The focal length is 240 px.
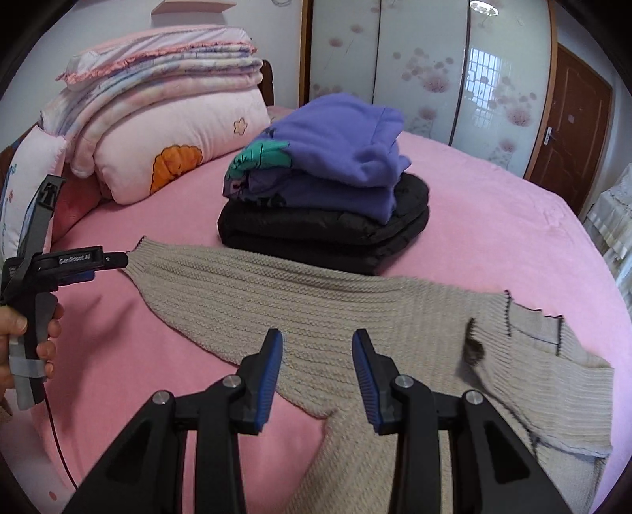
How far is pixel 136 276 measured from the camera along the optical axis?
0.309m

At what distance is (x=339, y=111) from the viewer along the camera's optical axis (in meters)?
0.349

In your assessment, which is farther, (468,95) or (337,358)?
(468,95)

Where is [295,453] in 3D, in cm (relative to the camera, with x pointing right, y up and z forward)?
(-2.1, -16.6, 17.7)

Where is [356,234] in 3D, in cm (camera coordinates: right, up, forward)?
(4.6, 4.6, 28.4)

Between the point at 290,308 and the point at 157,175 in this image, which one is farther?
the point at 157,175

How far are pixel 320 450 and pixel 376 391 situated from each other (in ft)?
0.522

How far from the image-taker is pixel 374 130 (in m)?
0.333

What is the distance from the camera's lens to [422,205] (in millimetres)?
356

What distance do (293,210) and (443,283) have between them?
0.804 feet

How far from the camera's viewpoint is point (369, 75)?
147.4 cm

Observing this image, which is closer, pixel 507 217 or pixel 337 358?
pixel 337 358

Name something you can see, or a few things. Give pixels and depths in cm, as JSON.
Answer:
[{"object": "folded purple garment", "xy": [336, 158], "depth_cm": 26.0}, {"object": "pillow", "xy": [166, 131], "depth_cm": 45.7}, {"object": "beige knitted sweater", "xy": [316, 301], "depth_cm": 30.3}, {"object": "folded black jacket", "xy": [328, 233], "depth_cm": 29.3}]

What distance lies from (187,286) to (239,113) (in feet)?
2.056

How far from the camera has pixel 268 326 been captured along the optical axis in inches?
10.84

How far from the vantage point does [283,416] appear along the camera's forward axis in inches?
8.01

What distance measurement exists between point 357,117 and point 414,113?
67.56 inches

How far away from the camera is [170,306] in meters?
0.278
